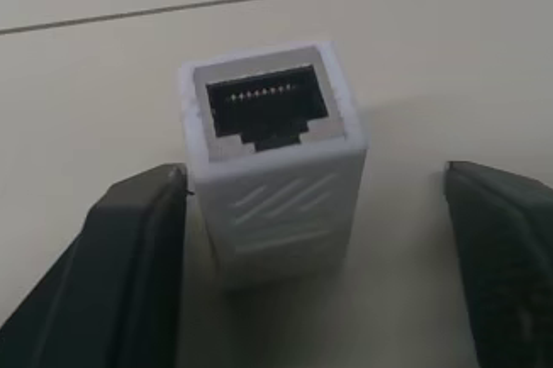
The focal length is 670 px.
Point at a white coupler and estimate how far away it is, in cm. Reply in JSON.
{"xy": [273, 167], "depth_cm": 8.1}
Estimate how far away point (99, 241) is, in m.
0.076
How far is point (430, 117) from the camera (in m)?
0.117
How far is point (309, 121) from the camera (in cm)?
8.4
